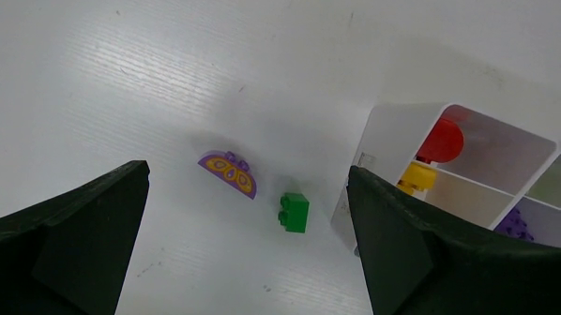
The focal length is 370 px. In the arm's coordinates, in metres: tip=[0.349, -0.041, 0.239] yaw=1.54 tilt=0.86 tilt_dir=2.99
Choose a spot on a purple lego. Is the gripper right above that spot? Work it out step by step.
Purple lego: pixel (226, 165)
Going straight down, the gripper lands at: (226, 139)
Error right in the image ≈ 0.000 m
Error up in the image ≈ -0.022 m
Image right, in the arm's axes = (cos(yaw), sin(yaw)) = (cos(1.54), sin(1.54)) = (0.031, 1.000)
Image up, in the arm's axes = (-sin(yaw), cos(yaw)) = (-1.000, 0.031)
Move = error right · image right + error up · image up = 0.000 · (0.031, 1.000) + (-0.022) · (-1.000, 0.031) = (0.022, -0.001) m
Target = tip + move = (0.349, -0.041) + (0.022, -0.001) = (0.371, -0.042) m
Length of the move = √(0.022² + (-0.001)²) = 0.022 m
Lined up (within 0.02 m)? 0.022 ≥ 0.02, so no
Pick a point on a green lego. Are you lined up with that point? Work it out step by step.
Green lego: pixel (295, 204)
Going straight down, the gripper lands at: (226, 139)
Error right in the image ≈ 0.065 m
Error up in the image ≈ -0.061 m
Image right, in the arm's axes = (cos(yaw), sin(yaw)) = (cos(1.54), sin(1.54)) = (0.031, 1.000)
Image up, in the arm's axes = (-sin(yaw), cos(yaw)) = (-1.000, 0.031)
Move = error right · image right + error up · image up = 0.065 · (0.031, 1.000) + (-0.061) · (-1.000, 0.031) = (0.063, 0.063) m
Target = tip + move = (0.349, -0.041) + (0.063, 0.063) = (0.412, 0.022) m
Length of the move = √(0.063² + 0.063²) = 0.089 m
Lined up (within 0.02 m)? 0.089 ≥ 0.02, so no
